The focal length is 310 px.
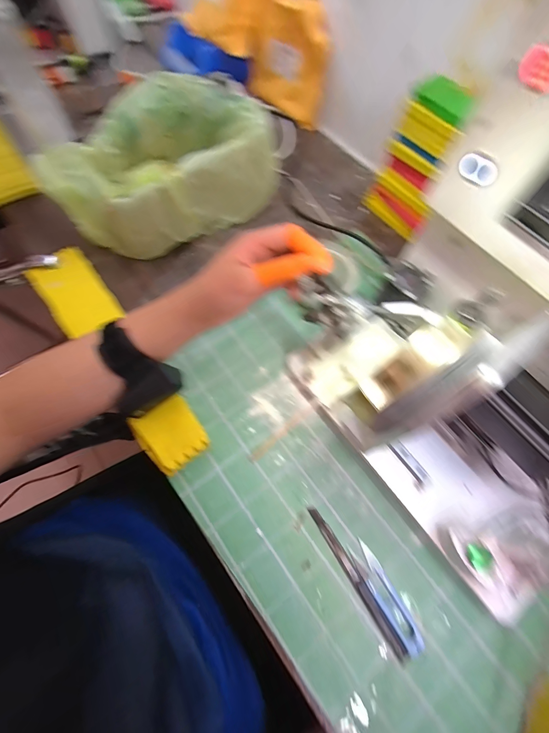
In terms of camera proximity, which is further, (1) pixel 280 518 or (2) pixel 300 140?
(2) pixel 300 140

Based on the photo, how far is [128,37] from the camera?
0.783 meters

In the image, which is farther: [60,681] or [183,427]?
[183,427]

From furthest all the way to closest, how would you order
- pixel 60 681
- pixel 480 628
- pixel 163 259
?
pixel 163 259 → pixel 480 628 → pixel 60 681

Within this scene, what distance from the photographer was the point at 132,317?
32.4cm

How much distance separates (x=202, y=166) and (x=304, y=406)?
0.354m

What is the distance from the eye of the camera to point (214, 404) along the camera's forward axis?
39.3cm

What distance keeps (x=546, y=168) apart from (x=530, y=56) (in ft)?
0.207

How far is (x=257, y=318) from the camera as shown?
0.452 metres

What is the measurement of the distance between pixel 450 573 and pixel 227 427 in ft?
0.944

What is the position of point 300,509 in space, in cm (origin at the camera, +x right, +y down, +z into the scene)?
(2.9, 16.0, 35.1)

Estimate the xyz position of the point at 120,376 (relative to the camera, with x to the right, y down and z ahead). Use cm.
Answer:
(-16.1, 1.0, 32.8)

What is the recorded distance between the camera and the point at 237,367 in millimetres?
418

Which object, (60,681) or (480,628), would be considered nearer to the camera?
(60,681)

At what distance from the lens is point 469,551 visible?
30.4 cm

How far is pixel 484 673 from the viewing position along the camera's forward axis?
0.297 metres

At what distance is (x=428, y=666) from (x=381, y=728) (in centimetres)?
6.6

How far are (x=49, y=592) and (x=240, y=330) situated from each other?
0.340 meters

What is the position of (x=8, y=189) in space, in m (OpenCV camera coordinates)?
(-0.443, -0.294, 0.521)

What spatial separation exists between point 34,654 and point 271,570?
199 millimetres

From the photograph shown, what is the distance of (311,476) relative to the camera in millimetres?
368

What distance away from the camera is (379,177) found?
52.4cm

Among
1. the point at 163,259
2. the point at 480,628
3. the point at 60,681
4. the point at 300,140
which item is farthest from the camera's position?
the point at 300,140
